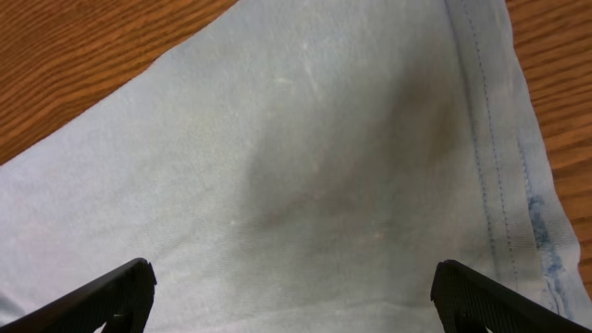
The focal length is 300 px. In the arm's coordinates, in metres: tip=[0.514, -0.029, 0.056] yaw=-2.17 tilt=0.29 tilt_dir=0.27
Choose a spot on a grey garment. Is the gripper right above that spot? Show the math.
Grey garment: pixel (313, 158)
Where the gripper would land: (319, 207)
Offset right in the image ≈ -0.004 m
Offset up in the image ≈ 0.025 m
Image right, in the arm's axes = (cos(yaw), sin(yaw)) = (cos(-2.17), sin(-2.17)) = (-0.564, -0.826)
Image up, in the arm's axes = (-sin(yaw), cos(yaw)) = (0.826, -0.564)
Move = offset right · image right + offset up · image up = -0.004 · (-0.564, -0.826) + 0.025 · (0.826, -0.564) = (0.023, -0.011) m
Goal = tip + move = (0.514, -0.029) + (0.023, -0.011) = (0.537, -0.040) m
Distance to move = √(0.023² + (-0.011)²) = 0.025 m
Lined up (within 0.02 m)? 0.025 ≥ 0.02, so no
